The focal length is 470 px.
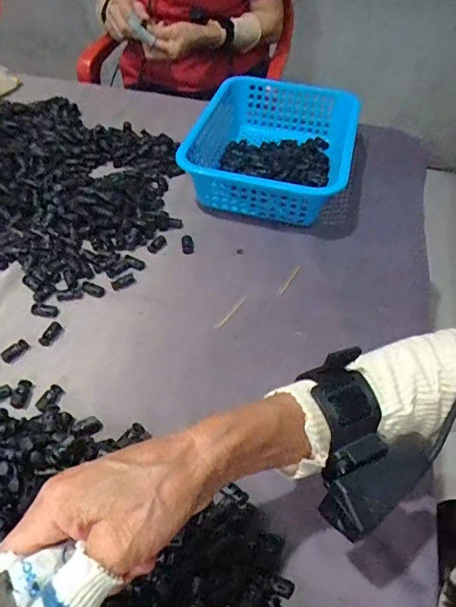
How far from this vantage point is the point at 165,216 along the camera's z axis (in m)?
0.627

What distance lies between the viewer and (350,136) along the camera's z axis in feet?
2.367

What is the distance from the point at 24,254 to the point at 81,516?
16.60 inches

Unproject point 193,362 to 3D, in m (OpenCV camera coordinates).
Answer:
(-0.036, 0.061, 0.492)

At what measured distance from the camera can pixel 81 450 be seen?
402 mm

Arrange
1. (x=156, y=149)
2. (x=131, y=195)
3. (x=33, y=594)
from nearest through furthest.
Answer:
(x=33, y=594) < (x=131, y=195) < (x=156, y=149)

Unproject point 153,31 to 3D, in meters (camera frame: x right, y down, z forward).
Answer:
(-0.138, -0.507, 0.882)

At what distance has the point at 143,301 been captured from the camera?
54.5 cm

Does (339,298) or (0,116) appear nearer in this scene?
(0,116)

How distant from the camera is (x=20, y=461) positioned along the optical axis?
379 mm

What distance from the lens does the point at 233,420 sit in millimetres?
259

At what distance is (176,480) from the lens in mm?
232

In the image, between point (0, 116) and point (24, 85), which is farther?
point (24, 85)

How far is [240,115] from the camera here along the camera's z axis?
0.806 meters

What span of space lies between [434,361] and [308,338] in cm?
22.0

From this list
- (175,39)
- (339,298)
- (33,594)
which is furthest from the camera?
(339,298)

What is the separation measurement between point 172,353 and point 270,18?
2.631 feet

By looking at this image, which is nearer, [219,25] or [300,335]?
[300,335]

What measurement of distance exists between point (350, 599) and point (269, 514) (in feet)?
0.268

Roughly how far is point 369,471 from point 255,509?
5.58 inches

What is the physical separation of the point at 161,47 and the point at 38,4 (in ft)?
3.420

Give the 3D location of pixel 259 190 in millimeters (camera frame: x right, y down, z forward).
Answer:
(41, -144, 608)

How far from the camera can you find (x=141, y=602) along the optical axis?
317mm
